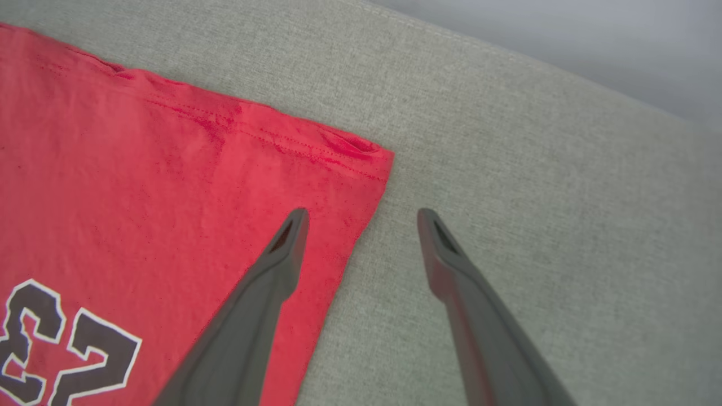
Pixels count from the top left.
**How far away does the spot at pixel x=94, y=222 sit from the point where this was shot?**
6 in.

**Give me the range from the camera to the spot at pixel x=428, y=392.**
6 in.

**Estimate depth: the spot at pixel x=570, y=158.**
6 in.

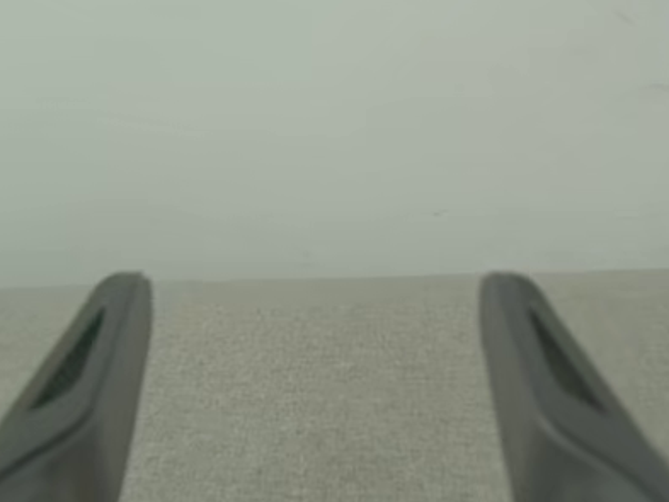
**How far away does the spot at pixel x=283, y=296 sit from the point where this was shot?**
19 in.

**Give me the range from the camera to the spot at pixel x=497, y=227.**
26 in.

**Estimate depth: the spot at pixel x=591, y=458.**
3 in.

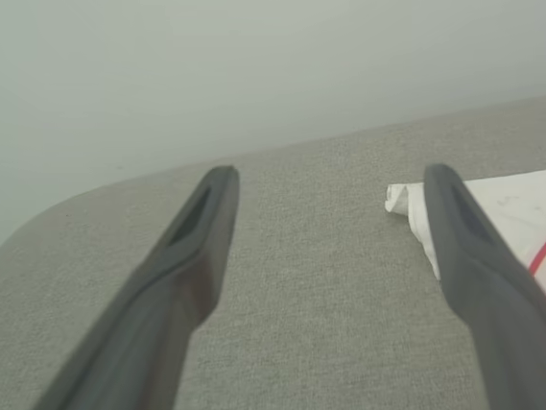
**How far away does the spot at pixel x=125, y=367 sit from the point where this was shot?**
3 in.

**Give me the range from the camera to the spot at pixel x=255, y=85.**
24 in.

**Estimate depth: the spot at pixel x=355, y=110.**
24 in.

